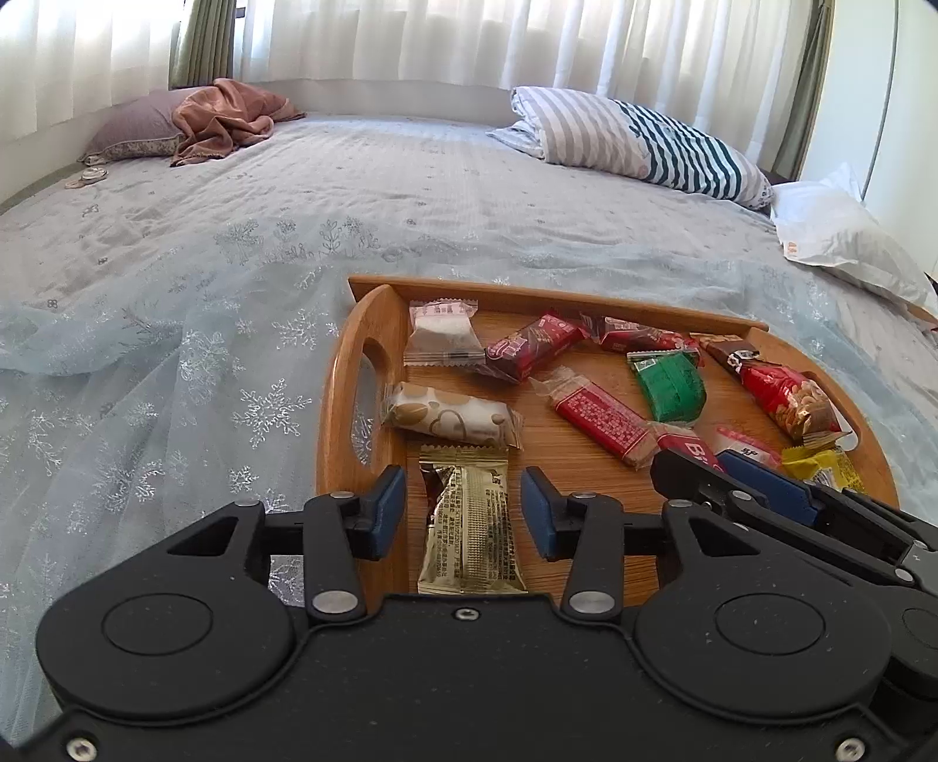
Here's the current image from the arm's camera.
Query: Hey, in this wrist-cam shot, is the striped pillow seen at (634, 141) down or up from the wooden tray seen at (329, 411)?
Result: up
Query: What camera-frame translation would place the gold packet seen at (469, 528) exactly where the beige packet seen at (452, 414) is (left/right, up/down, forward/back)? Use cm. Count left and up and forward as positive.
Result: [+0.8, +4.0, +4.2]
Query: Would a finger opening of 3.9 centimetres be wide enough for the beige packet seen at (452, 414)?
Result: yes
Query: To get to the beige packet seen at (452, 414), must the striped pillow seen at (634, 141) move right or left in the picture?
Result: left
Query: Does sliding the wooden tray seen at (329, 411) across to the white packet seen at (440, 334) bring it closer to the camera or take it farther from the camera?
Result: farther
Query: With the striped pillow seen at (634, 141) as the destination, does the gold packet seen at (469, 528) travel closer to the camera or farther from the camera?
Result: farther
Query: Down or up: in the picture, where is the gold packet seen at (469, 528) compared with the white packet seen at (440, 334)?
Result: down
